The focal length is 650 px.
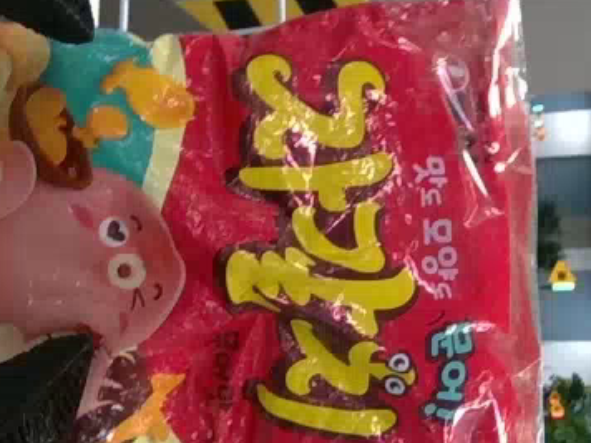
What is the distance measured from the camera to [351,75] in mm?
193

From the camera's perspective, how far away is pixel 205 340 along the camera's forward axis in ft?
0.620

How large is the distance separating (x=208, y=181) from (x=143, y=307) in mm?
39

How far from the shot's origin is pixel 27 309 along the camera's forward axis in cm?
18.0

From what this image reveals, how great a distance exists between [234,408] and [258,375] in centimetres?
1.3

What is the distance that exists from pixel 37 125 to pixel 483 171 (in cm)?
12.7

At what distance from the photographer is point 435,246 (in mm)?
186

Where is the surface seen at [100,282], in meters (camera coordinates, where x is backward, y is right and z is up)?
(-0.180, -0.052, -0.016)

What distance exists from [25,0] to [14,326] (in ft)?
0.280

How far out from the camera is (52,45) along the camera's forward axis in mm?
193

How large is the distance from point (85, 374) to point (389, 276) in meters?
0.085

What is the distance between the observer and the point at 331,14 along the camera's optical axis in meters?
0.208

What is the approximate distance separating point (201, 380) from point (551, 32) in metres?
1.464

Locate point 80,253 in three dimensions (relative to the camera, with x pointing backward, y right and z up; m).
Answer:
(-0.180, -0.057, -0.008)

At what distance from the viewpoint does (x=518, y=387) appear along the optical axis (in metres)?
0.200

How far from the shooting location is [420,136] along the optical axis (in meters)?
0.189

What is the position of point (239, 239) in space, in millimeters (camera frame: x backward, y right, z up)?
(-181, -15, -5)

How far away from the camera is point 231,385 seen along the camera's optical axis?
0.638 ft
